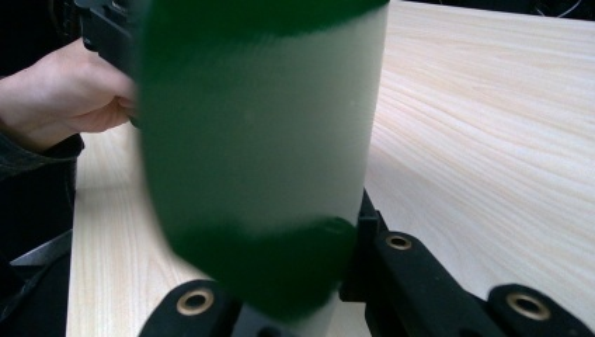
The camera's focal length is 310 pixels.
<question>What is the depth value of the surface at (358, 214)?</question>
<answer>80 mm</answer>
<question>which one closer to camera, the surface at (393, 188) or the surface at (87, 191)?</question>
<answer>The surface at (393, 188)</answer>
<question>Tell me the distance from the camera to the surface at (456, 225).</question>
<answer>207 mm</answer>
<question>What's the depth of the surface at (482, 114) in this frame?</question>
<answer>282 mm</answer>
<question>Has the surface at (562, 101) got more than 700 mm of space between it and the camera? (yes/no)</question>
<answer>No</answer>
